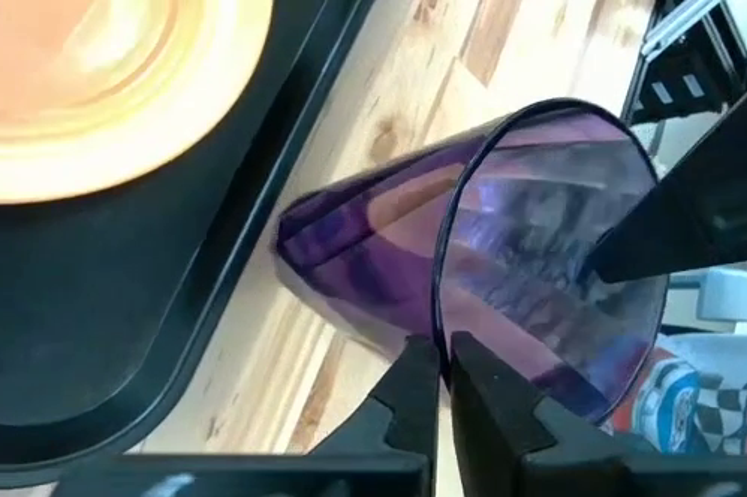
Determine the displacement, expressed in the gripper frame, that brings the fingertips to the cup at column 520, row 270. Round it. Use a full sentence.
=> For the jaws to reach the cup at column 520, row 270, they need to travel 1in right, 0in up and 2in forward.
